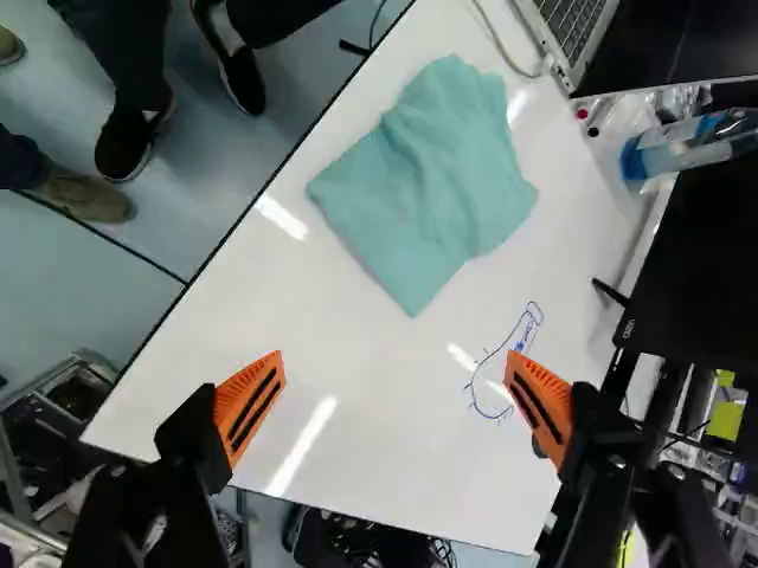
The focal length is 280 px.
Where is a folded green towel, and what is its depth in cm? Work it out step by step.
Position in the image: (432, 185)
Edge pixels: (380, 118), (499, 244)
Apparent size = sqrt((499 - 380)^2 + (244 - 118)^2) = 173 px
Physical size: about 18.4 cm
Depth = focal length * physical size / apparent size = 280 * 18.4 / 173 = 29.8 cm
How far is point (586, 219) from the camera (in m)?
0.44
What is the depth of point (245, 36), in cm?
62.3
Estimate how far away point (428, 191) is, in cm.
27.2
